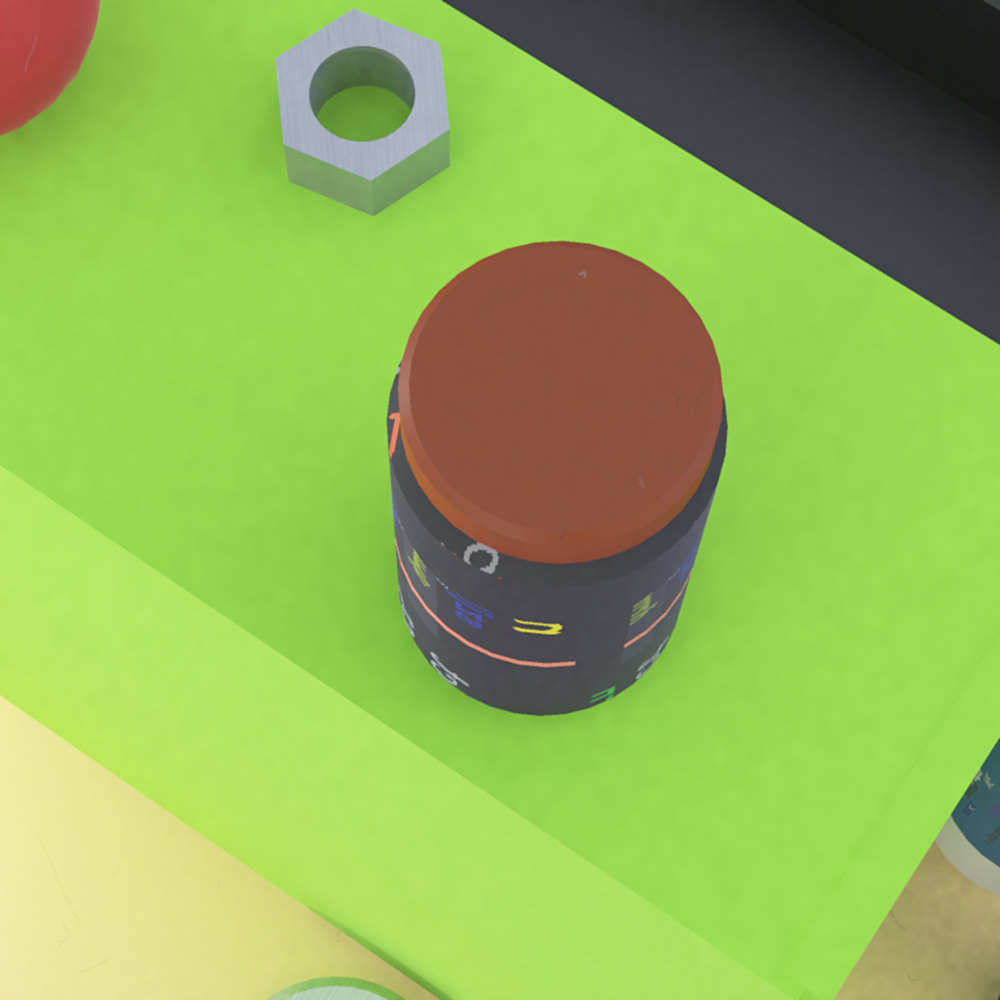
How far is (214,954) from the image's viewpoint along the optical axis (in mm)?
991

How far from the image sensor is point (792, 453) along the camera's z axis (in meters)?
0.61

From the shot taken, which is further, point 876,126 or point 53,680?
point 53,680

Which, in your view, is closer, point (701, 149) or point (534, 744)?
point (534, 744)

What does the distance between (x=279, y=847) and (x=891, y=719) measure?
34.8 cm

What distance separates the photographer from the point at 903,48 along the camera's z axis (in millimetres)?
722

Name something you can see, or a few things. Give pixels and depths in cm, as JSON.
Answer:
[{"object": "nut", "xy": [355, 64], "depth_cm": 62.8}]

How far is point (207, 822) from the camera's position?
959 millimetres

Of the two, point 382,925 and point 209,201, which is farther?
point 382,925

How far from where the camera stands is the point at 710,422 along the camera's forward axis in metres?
0.48

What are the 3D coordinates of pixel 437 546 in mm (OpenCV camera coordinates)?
(-12, 9, 495)

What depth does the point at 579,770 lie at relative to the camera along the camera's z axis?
588 millimetres

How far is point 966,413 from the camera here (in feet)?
2.02

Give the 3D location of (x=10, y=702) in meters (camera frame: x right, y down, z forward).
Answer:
(-0.188, 0.078, 1.019)

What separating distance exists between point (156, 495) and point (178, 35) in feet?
0.38

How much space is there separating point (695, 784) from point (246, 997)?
0.44 m

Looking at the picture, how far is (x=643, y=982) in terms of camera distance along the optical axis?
2.212 ft

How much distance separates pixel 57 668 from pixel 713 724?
32.0cm
